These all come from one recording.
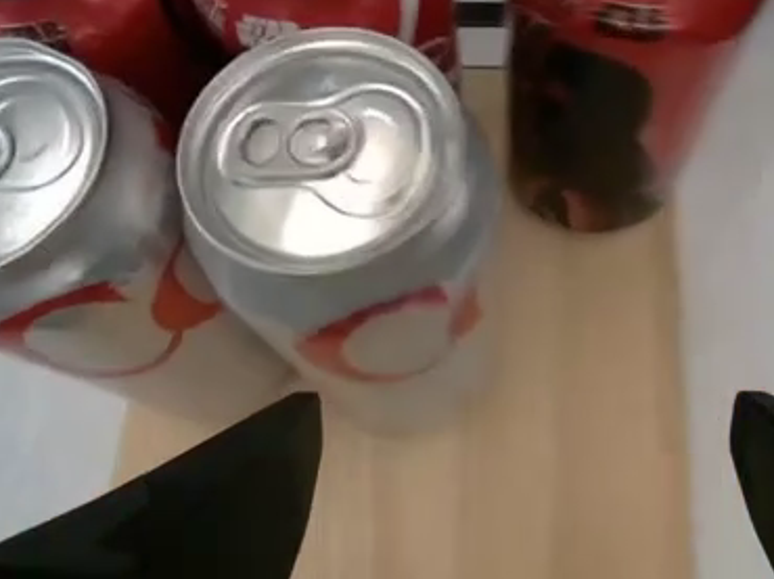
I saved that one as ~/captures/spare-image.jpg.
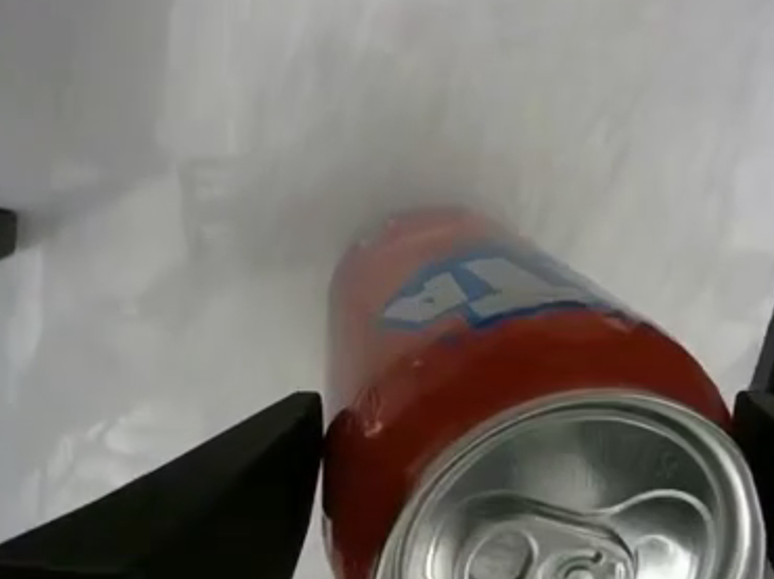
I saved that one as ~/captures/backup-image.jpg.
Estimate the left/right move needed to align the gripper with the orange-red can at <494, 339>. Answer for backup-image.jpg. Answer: 5 mm left or so.
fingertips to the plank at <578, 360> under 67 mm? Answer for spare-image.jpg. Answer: no
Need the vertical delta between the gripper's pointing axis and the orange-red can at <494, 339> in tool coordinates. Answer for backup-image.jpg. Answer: Shift 20 mm up to line up.
